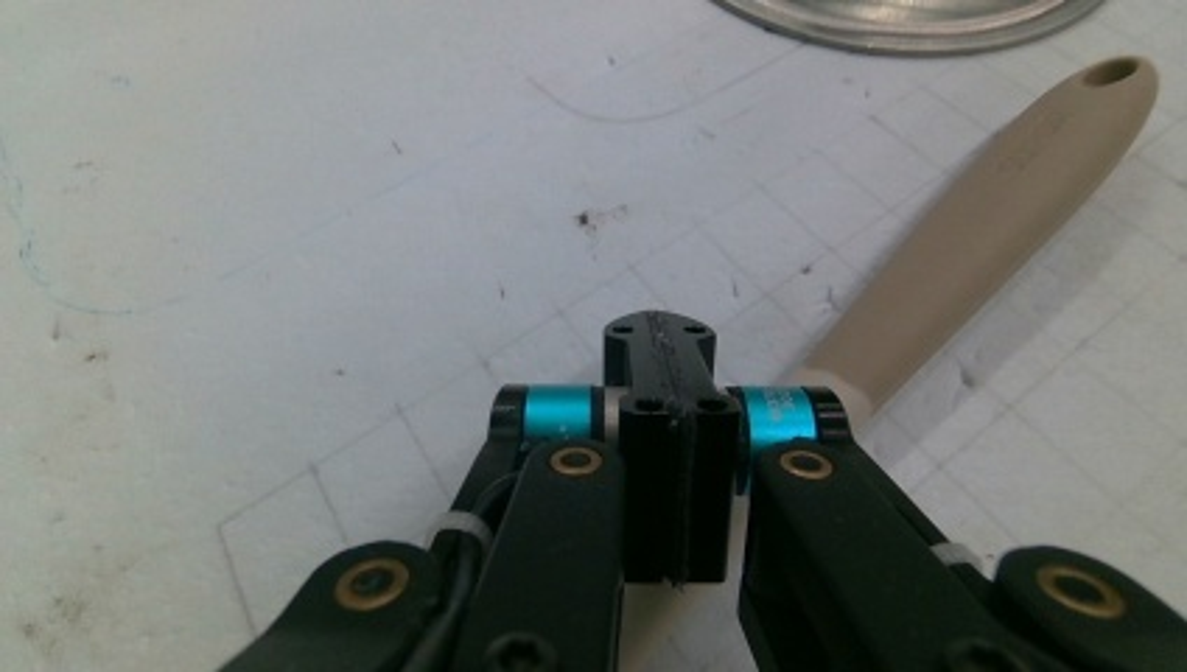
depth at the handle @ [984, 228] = 12.7 cm
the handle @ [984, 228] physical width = 2.3 cm
